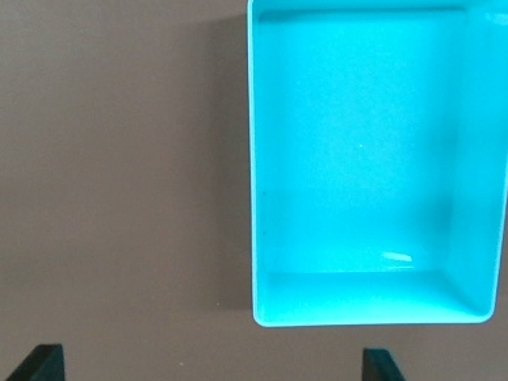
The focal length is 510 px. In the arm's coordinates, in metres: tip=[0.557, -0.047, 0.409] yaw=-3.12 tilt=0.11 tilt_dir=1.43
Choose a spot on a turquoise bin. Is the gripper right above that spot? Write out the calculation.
Turquoise bin: at (268, 153)
Where the gripper would land: (243, 147)
Gap right in the picture ≈ 0.027 m
Gap up in the picture ≈ -0.008 m
Picture right, in the arm's axes = (cos(yaw), sin(yaw)) = (cos(-3.12), sin(-3.12)) = (-1.000, -0.022)
Picture up, in the arm's axes = (-sin(yaw), cos(yaw)) = (0.022, -1.000)
Move = gap right · picture right + gap up · picture up = 0.027 · (-1.000, -0.022) + (-0.008) · (0.022, -1.000) = (-0.027, 0.007) m
Goal = tip + move = (0.557, -0.047) + (-0.027, 0.007) = (0.530, -0.040) m
Length of the move = √((-0.027)² + 0.007²) = 0.028 m
Lined up (within 0.02 m)? 0.028 ≥ 0.02, so no
